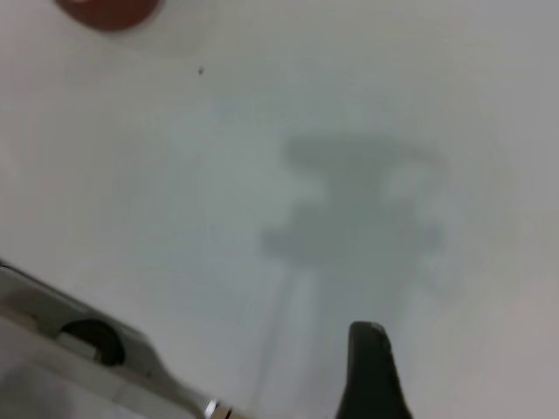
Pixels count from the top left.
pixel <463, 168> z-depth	19in
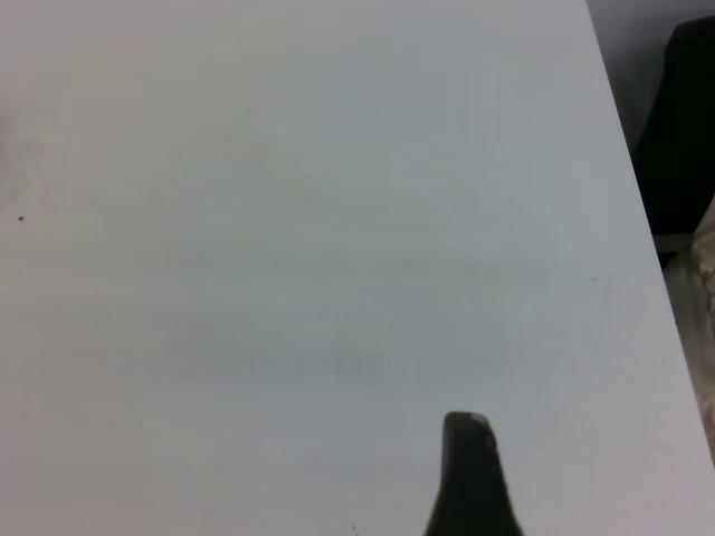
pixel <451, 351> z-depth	20in
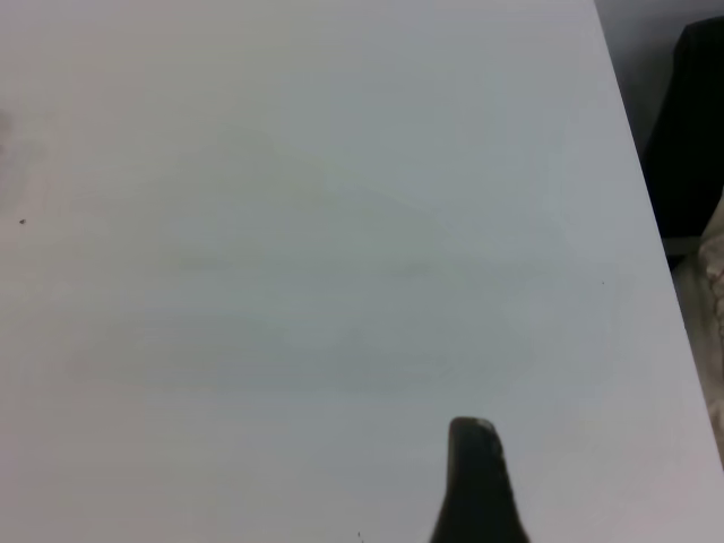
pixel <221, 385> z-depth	19in
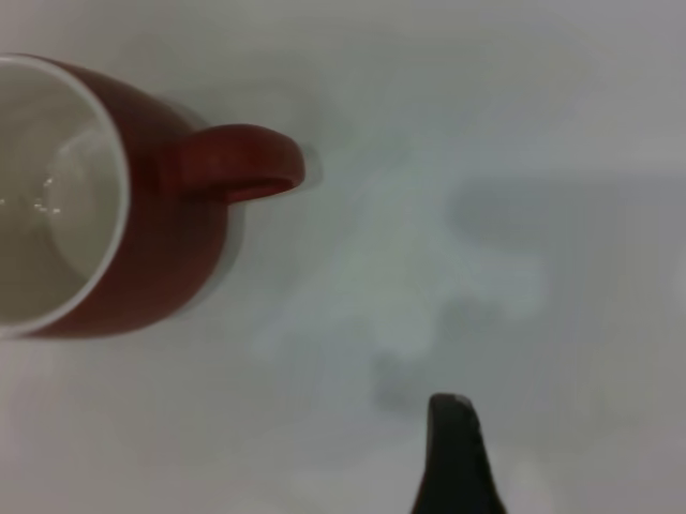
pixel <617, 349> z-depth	10in
